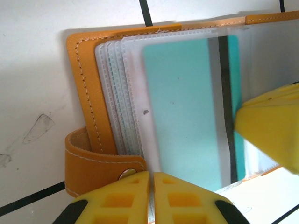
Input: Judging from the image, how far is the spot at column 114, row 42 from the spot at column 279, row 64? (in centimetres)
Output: 10.8 cm
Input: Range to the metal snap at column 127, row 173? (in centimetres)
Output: 8.2 cm
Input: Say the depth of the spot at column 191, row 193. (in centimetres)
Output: 7.0 cm
